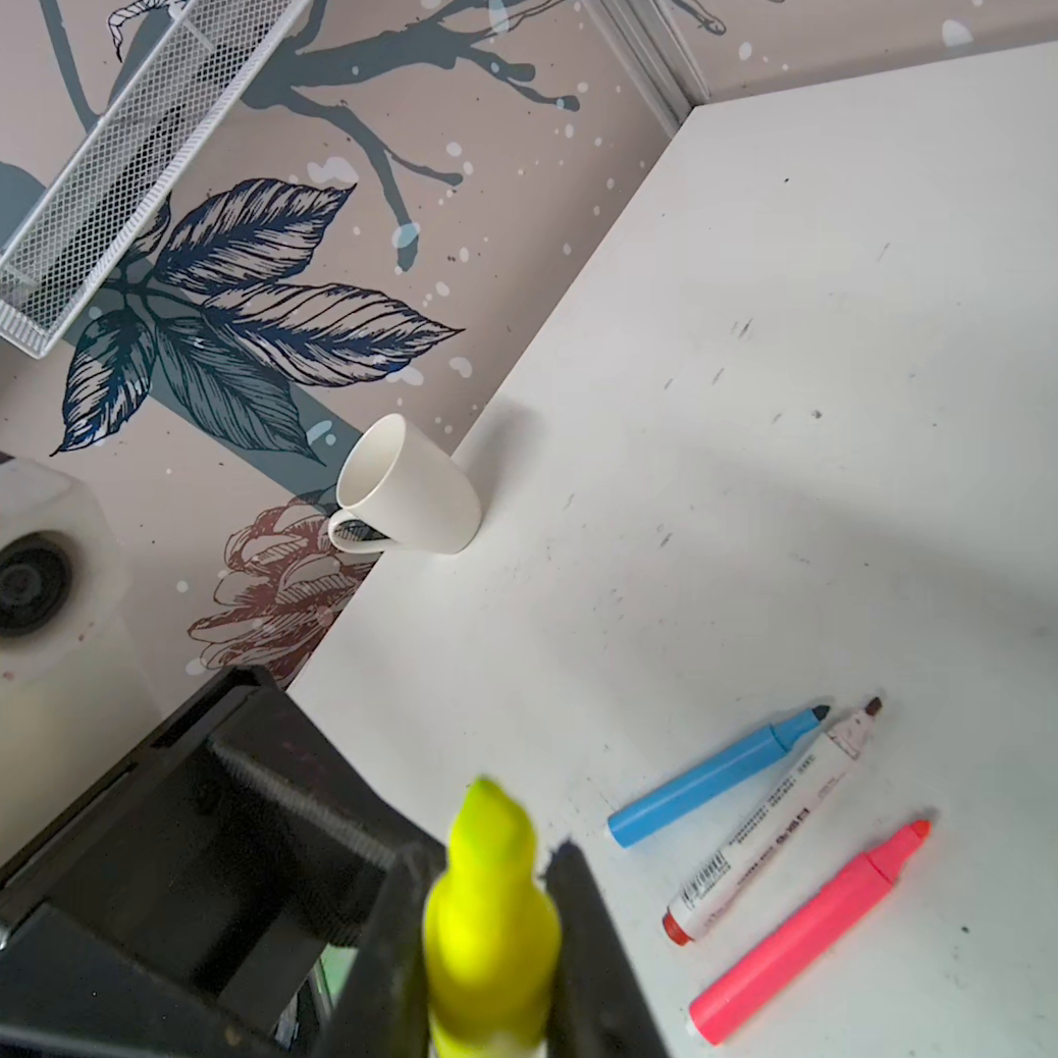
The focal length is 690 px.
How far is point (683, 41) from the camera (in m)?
0.668
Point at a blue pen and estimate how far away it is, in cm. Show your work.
Pixel: (716, 772)
Opposite edges: (611, 836), (829, 709)
Apparent size = √((829 − 611)² + (836 − 709)²) = 252 px
True size ≈ 11.8 cm
Depth = focal length × true size / apparent size = 690 × 11.8 / 252 = 32.3 cm
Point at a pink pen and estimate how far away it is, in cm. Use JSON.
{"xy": [811, 933], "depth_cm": 26.6}
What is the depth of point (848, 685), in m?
0.313
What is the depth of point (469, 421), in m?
0.741
